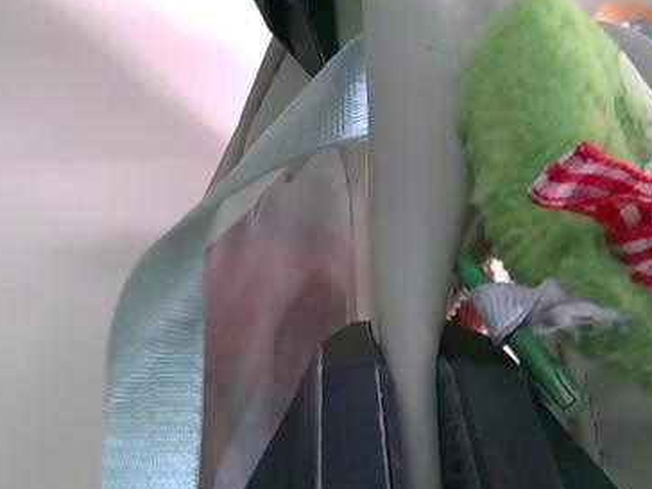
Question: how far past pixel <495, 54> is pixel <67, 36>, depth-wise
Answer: 17.3 cm.

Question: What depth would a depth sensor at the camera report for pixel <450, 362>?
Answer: 7.4 cm.

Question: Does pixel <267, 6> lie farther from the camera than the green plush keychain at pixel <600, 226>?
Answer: Yes.

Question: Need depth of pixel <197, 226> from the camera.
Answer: 13.2 cm.

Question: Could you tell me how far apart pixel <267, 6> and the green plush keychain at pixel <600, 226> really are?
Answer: 8.2 cm.

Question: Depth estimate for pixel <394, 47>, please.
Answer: 10.2 cm.

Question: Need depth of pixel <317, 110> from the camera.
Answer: 10.9 cm.

